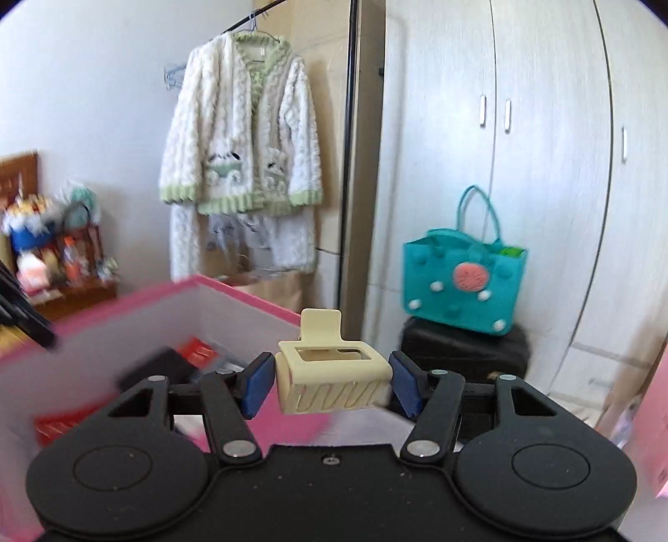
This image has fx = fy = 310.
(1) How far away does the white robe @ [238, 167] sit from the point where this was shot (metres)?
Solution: 0.906m
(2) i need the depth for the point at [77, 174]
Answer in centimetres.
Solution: 96.2cm
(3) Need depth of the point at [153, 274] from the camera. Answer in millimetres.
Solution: 1420mm
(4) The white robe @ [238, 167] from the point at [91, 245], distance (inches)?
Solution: 28.5in
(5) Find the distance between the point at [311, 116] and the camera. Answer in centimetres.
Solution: 99.6cm
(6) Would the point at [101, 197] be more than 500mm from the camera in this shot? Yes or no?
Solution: yes
